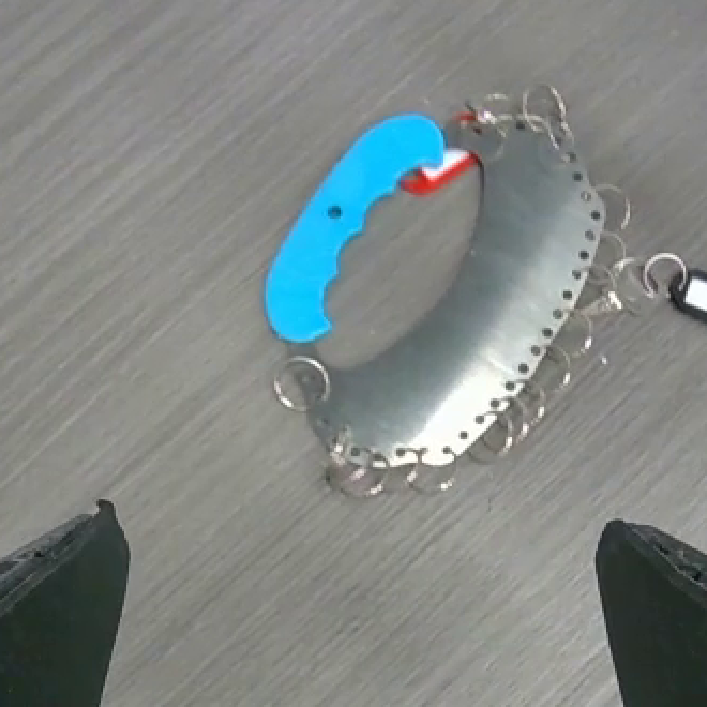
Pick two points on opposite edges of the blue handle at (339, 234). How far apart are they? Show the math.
Real size ~ 11.6 cm
Edge pixels: (275, 331), (419, 115)
Size in the image = sqrt((419 - 275)**2 + (331 - 115)**2) = 260 px
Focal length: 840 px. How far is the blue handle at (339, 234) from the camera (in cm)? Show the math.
Depth = focal length * real size / size in the image = 840 * 11.6 / 260 = 37.5 cm
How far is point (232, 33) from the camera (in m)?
0.386
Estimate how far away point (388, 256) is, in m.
0.368
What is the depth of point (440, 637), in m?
0.341
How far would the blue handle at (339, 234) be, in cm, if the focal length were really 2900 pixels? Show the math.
Depth = focal length * real size / size in the image = 2900 * 11.6 / 260 = 129.4 cm
